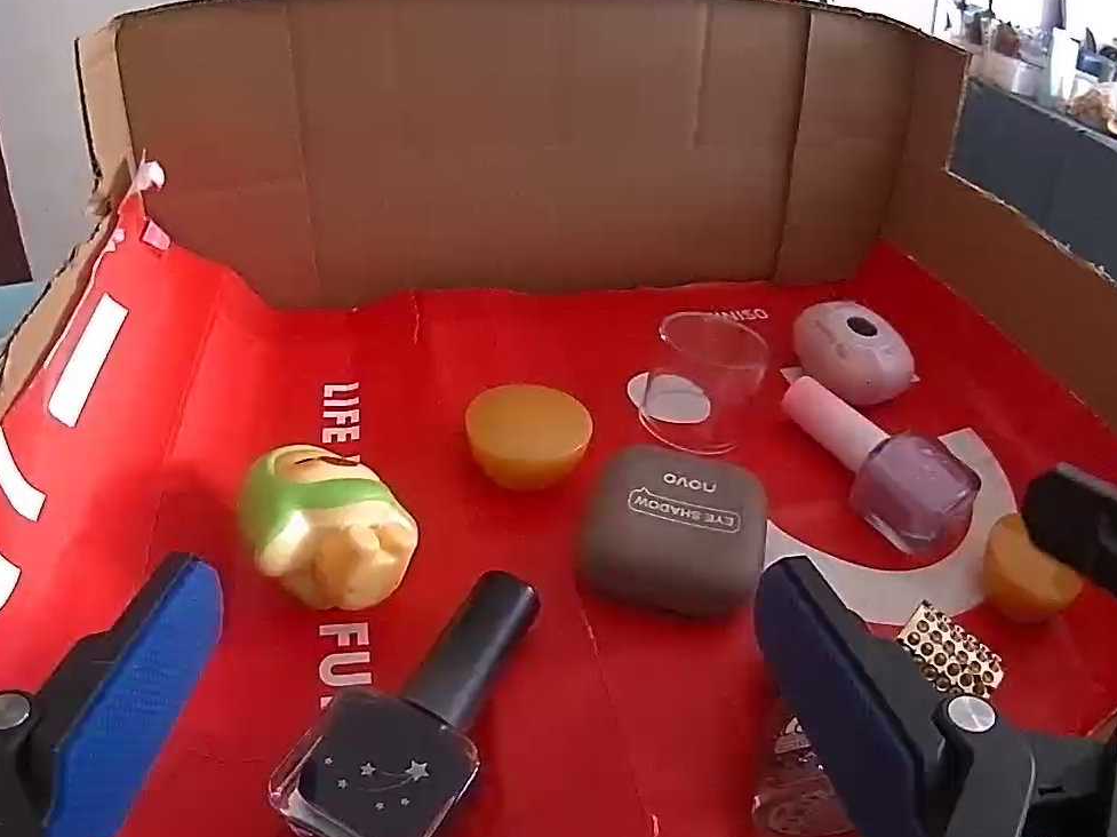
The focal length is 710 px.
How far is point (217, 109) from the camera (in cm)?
24.2
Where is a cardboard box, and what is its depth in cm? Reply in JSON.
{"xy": [524, 152], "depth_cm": 27.4}
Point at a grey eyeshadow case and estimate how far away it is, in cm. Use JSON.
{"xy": [672, 529], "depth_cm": 16.9}
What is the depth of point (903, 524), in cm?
18.2
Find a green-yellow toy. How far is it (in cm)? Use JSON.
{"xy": [324, 524], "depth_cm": 15.6}
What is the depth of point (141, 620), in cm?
8.7
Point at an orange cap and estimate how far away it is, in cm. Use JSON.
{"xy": [529, 432], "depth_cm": 20.5}
